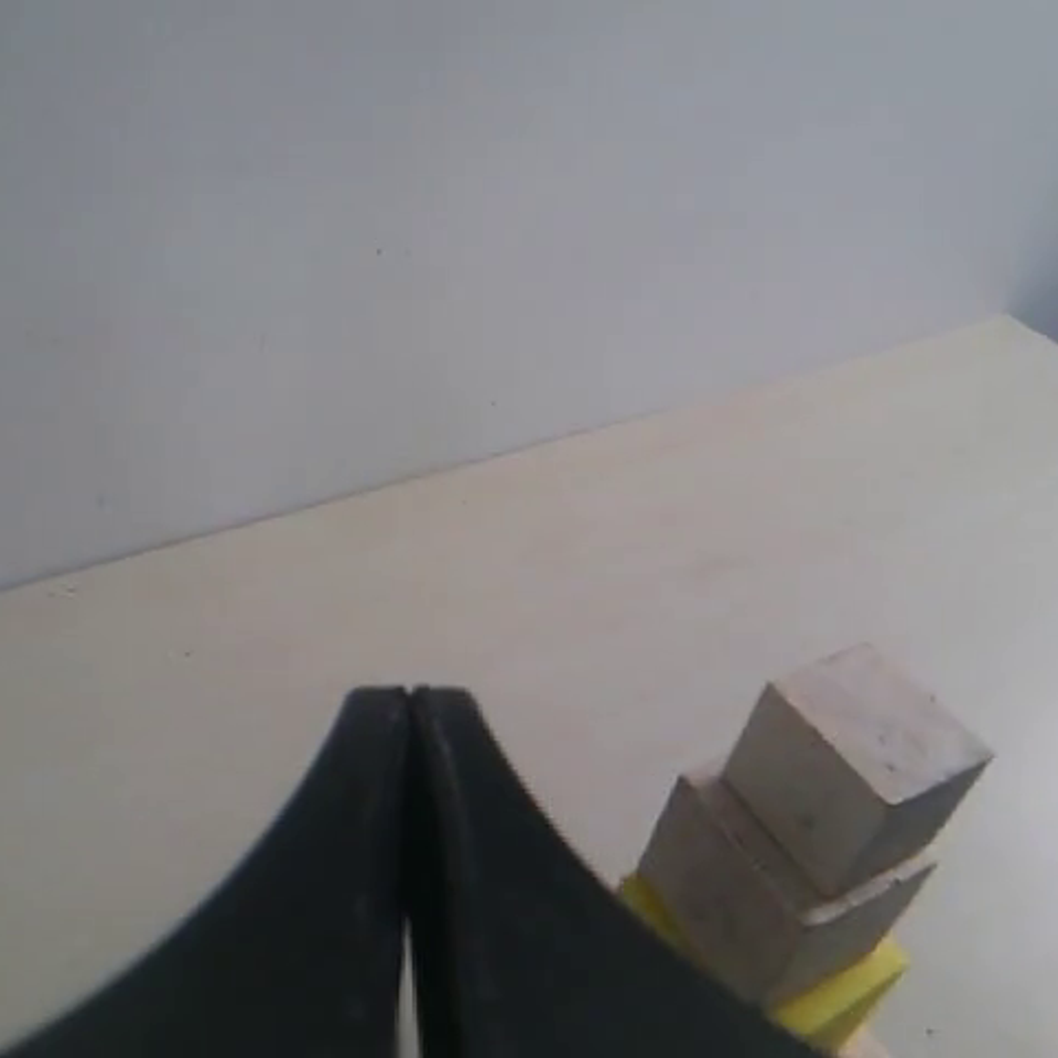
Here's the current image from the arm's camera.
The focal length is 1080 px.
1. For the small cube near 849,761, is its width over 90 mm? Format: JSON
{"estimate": false}
